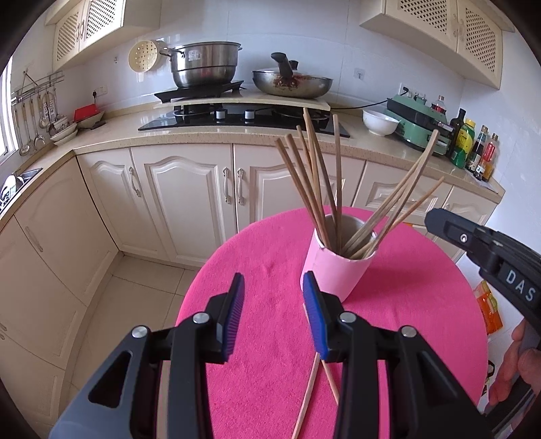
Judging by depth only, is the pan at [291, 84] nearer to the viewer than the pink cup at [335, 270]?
no
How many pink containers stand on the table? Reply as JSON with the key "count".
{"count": 1}
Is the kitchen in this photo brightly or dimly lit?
Brightly lit
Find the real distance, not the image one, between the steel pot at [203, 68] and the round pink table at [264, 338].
approximately 82.9 centimeters
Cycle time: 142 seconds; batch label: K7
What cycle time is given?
142 seconds
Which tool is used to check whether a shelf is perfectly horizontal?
A spirit level
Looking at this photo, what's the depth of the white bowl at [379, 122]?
approximately 62.1 centimeters
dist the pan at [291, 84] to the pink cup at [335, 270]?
approximately 62.4 centimeters
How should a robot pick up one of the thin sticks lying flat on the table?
Close the fingers gently across its middle, at right angles to its length.
